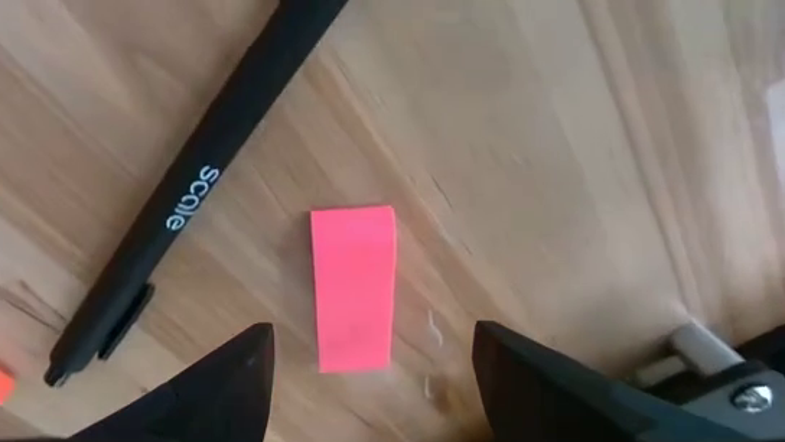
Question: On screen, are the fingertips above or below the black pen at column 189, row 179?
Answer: below

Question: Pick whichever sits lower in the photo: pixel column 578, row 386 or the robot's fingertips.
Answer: pixel column 578, row 386

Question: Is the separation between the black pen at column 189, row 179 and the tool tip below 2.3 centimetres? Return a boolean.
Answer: false

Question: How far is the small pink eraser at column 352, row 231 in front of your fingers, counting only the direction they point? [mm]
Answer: 18 millimetres

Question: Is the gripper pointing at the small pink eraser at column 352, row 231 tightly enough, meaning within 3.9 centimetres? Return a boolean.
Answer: true

